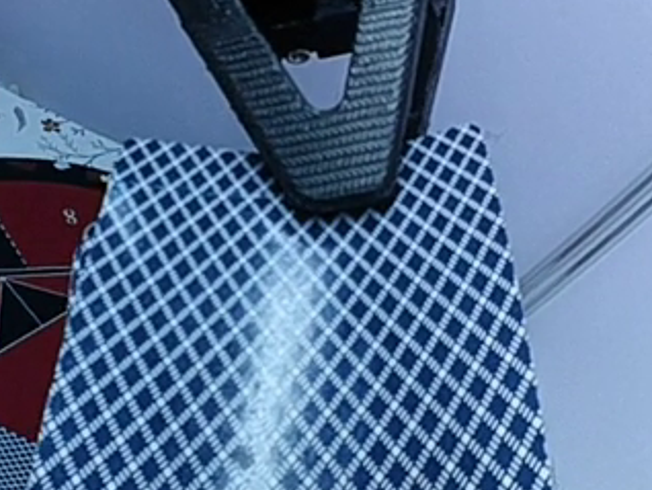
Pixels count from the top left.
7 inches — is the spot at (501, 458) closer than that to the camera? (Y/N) Y
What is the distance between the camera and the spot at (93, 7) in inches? 22 inches
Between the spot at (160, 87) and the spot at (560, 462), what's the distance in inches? 22 inches
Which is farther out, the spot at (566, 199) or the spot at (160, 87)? The spot at (566, 199)
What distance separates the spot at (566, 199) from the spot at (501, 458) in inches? 29 inches
